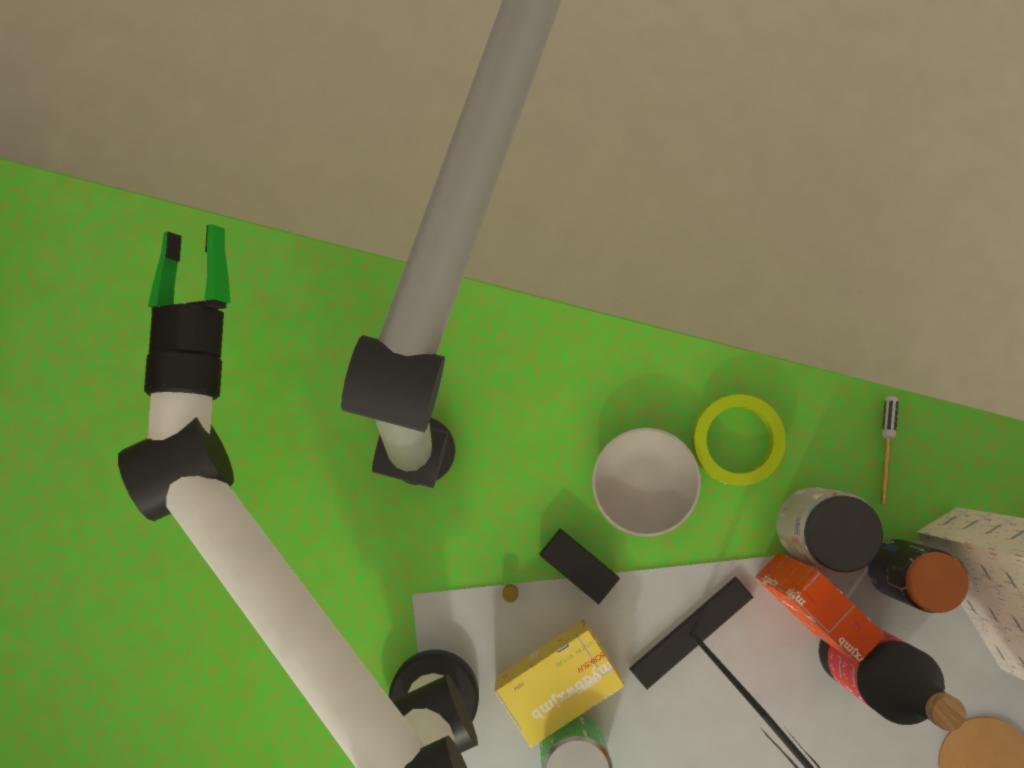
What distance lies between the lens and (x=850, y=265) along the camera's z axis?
1.997m

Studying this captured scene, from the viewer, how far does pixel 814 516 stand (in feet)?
3.993

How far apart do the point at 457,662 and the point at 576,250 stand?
88.8 cm

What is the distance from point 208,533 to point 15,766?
0.479 m

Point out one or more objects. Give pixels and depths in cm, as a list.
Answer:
- bottle (896, 683): 112.3 cm
- screwdriver (889, 435): 134.1 cm

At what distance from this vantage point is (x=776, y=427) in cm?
133.3

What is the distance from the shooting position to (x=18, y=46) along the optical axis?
6.614 ft

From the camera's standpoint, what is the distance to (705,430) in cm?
133.3

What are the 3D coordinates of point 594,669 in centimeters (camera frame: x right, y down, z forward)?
(8.9, 30.7, 126.8)

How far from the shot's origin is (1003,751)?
4.377 ft

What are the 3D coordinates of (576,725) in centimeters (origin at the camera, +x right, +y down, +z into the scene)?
(7.0, 37.0, 127.9)

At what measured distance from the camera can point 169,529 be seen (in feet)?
4.439

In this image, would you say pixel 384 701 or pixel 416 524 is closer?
pixel 384 701

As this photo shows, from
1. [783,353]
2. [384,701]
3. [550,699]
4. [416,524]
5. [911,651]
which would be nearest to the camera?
[384,701]

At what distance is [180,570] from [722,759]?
2.145 ft

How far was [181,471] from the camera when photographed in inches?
43.78

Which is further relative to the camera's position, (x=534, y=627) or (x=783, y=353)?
(x=783, y=353)

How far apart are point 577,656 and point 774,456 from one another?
0.315 meters
